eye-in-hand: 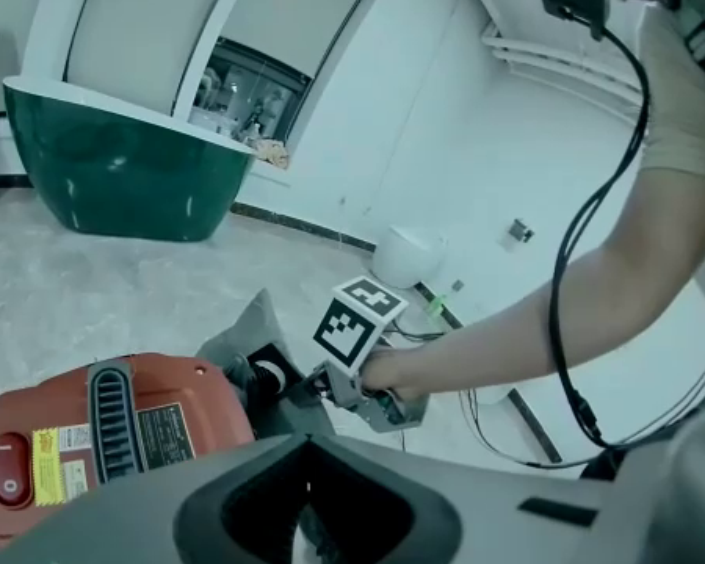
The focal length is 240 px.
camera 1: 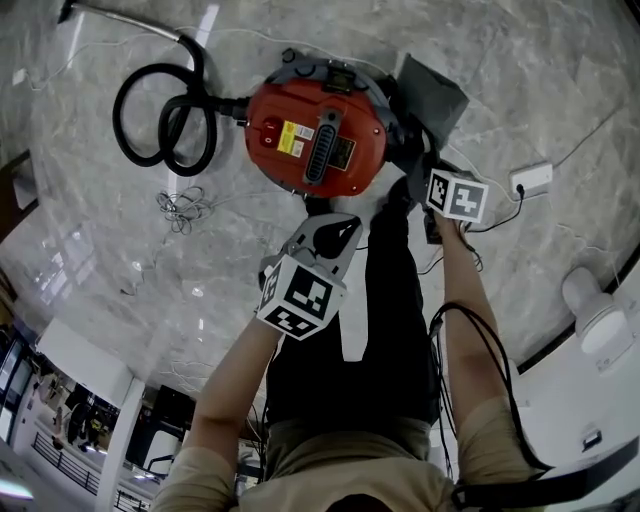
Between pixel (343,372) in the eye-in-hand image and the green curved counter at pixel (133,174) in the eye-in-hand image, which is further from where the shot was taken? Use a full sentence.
Looking at the green curved counter at pixel (133,174) in the eye-in-hand image and pixel (343,372) in the eye-in-hand image, the one further back is the green curved counter at pixel (133,174) in the eye-in-hand image.

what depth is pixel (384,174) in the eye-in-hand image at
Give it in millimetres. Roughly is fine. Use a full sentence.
From where the picture was taken, pixel (384,174) in the eye-in-hand image is about 2198 mm away.

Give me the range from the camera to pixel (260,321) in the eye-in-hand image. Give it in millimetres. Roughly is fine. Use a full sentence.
Relative to the camera, pixel (260,321) in the eye-in-hand image sits at a depth of 320 mm.

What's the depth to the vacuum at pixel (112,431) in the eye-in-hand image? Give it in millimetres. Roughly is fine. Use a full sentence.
Judging by eye, the vacuum at pixel (112,431) in the eye-in-hand image is 84 mm from the camera.

